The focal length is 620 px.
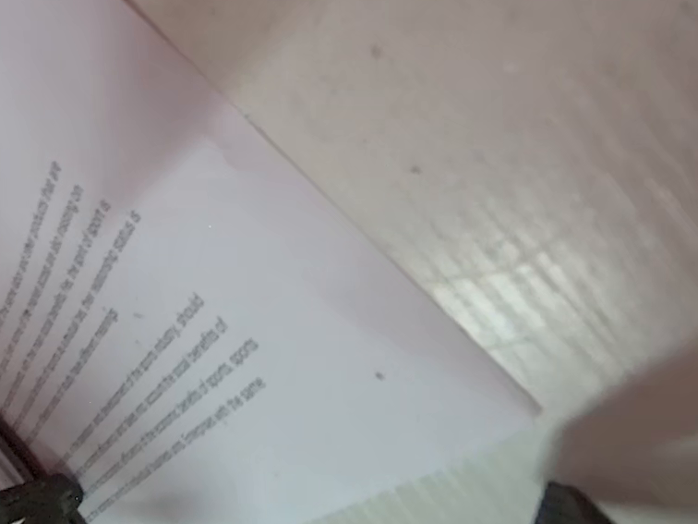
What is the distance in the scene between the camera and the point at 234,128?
9.6 centimetres

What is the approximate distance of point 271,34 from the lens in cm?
8.4

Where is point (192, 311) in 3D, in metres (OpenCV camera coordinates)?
(-0.033, 0.009, 0.127)

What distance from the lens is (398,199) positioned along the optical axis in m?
0.091

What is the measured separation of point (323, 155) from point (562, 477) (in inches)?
2.42

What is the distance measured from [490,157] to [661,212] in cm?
2.0

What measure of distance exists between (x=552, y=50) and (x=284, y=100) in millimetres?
37

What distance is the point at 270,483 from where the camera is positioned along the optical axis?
0.494 ft

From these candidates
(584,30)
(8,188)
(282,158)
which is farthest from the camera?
(8,188)

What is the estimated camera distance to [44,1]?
3.82 inches

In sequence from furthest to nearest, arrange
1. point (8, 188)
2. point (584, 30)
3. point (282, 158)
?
point (8, 188) → point (282, 158) → point (584, 30)

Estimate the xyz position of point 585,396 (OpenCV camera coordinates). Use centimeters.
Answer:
(3.3, 1.7, 9.8)

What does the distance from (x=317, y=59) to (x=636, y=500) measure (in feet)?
0.256

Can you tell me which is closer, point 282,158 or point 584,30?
point 584,30

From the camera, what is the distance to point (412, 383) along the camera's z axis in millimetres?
112

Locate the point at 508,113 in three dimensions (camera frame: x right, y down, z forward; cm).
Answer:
(1.9, -1.7, 7.8)

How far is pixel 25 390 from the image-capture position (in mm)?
189

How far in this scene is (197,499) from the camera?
0.566 feet

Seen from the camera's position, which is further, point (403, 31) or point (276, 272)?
point (276, 272)

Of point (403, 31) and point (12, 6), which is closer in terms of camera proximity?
point (403, 31)

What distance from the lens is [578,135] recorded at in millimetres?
76

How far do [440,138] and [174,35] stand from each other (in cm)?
4.3
